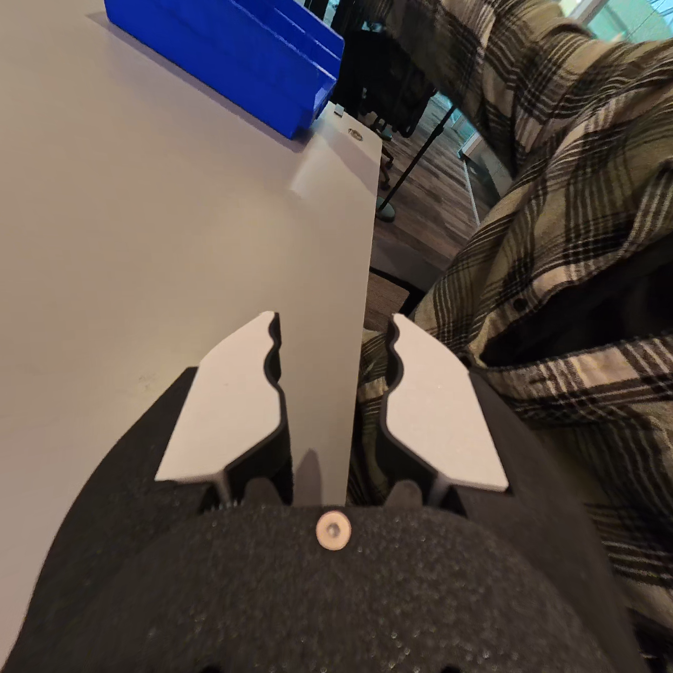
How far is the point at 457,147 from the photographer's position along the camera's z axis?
150.98 inches

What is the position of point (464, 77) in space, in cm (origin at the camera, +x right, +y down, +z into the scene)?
(15.5, -31.3, 34.0)

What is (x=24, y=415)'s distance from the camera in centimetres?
16.0

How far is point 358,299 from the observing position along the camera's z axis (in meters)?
0.339

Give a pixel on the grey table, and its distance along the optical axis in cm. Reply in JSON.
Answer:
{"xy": [145, 218], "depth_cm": 25.7}

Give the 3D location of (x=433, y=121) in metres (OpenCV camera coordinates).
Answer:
(1.230, -2.714, 3.570)

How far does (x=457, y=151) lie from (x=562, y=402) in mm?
4566

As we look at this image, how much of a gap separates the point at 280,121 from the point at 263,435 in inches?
19.64

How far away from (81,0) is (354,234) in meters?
0.460

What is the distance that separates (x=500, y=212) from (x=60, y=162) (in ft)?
1.330

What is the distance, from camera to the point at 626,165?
0.199 m

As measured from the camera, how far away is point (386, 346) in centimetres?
12.7

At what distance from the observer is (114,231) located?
237 mm

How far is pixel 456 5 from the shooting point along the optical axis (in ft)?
1.026

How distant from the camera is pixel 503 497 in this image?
5.9 cm

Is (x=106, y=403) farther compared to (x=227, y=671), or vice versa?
(x=106, y=403)

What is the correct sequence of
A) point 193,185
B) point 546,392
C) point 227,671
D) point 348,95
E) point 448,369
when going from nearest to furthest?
point 227,671, point 448,369, point 546,392, point 193,185, point 348,95

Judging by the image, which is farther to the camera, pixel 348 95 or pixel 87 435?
pixel 348 95
